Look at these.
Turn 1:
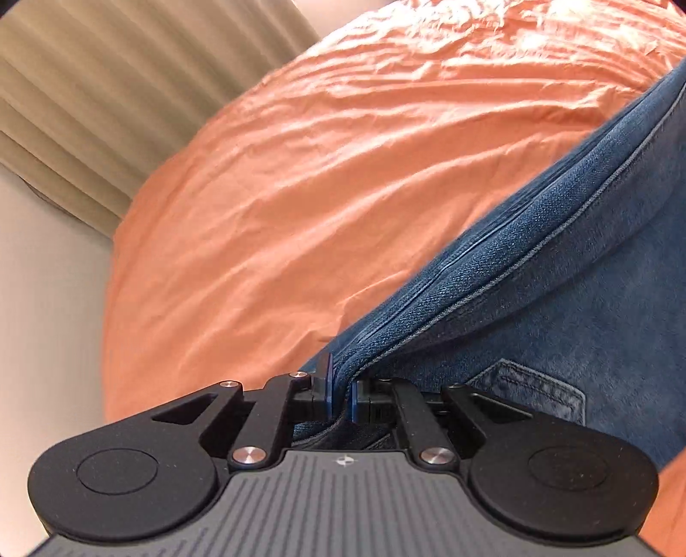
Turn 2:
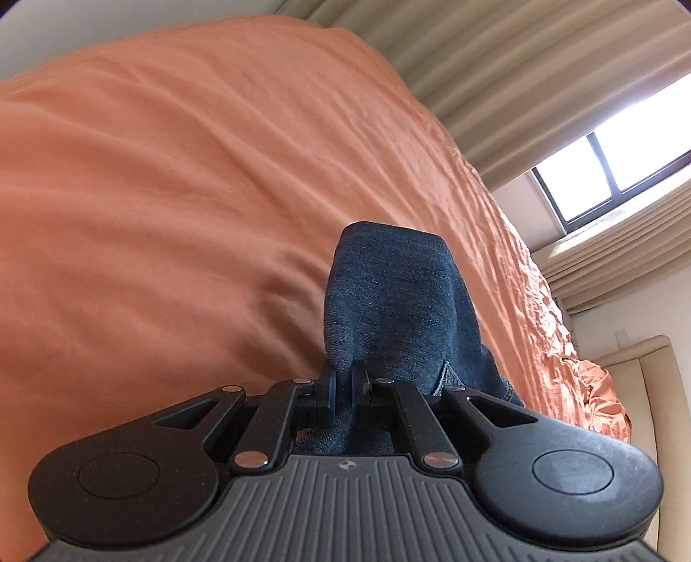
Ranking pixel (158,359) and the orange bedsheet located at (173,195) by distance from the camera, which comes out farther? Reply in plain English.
Of pixel (158,359) and the orange bedsheet located at (173,195), the more remote from the camera is the orange bedsheet located at (173,195).

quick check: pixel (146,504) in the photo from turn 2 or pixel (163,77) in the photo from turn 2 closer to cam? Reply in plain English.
For pixel (146,504) in the photo from turn 2 versus pixel (163,77) in the photo from turn 2, closer to the camera is pixel (146,504) in the photo from turn 2.

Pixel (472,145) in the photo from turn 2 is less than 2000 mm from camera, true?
Yes

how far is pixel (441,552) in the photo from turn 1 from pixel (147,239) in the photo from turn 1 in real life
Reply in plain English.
As the crow flies, pixel (147,239) in the photo from turn 1 to pixel (441,552) in the photo from turn 1 is 698 mm.

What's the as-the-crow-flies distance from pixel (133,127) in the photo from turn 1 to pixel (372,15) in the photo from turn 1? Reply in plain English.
From pixel (133,127) in the photo from turn 1 to pixel (372,15) in the photo from turn 1 it is 1094 mm.

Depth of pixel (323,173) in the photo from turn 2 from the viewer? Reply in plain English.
The camera sees pixel (323,173) in the photo from turn 2 at a depth of 334 mm.

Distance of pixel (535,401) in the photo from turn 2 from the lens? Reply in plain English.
Pixel (535,401) in the photo from turn 2 has a depth from the camera of 539 mm.

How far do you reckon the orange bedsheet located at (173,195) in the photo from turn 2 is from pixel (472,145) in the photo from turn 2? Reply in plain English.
The segment joining the orange bedsheet located at (173,195) in the photo from turn 2 and pixel (472,145) in the photo from turn 2 has a length of 1488 mm.

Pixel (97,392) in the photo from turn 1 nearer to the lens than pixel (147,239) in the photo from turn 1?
No

